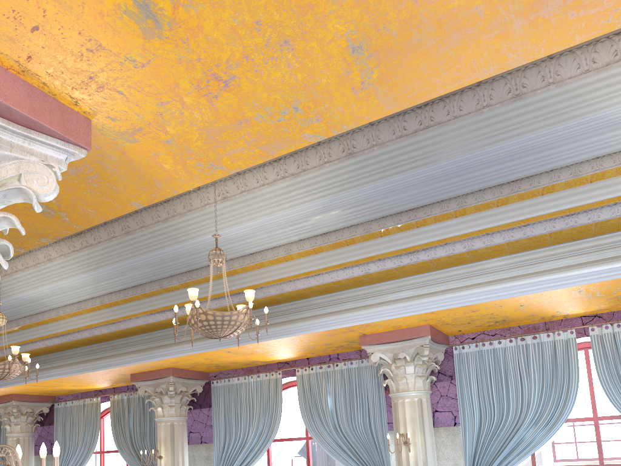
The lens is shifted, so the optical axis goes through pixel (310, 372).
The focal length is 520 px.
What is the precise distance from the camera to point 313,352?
28.9ft

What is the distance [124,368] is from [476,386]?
5.95m

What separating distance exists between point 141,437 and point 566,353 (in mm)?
8170

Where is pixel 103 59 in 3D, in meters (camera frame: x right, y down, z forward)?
(-0.81, -1.23, 2.03)

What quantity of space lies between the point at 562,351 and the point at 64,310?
7.79 metres

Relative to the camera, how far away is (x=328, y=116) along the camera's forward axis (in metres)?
2.48

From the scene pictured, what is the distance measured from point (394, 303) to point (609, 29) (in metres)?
4.58

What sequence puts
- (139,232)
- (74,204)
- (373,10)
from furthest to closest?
(139,232)
(74,204)
(373,10)

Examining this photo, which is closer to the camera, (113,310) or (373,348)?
(373,348)

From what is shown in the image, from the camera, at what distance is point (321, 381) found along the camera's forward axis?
898 cm

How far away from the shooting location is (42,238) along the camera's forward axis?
3638 millimetres

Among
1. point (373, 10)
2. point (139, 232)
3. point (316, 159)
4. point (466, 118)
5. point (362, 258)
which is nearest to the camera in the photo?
point (373, 10)

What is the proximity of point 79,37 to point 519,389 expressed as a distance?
684 cm

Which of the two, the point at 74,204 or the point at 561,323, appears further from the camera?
the point at 561,323

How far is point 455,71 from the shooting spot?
222 cm

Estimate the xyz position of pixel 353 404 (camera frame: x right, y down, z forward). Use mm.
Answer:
(715, 530, 8682)

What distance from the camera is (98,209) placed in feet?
10.7

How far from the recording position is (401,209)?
5894mm

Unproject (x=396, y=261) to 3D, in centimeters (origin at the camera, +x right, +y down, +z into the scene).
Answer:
(104, -135, 631)

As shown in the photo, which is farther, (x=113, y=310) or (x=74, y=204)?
(x=113, y=310)

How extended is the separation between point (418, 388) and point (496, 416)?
120 cm

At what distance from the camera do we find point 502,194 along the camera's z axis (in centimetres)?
537

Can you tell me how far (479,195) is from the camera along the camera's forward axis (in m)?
5.48
